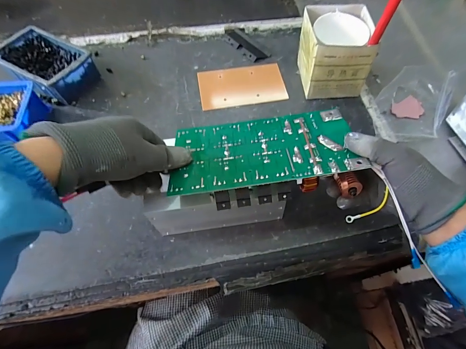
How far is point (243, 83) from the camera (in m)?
0.517
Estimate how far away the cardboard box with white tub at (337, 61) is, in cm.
49.4
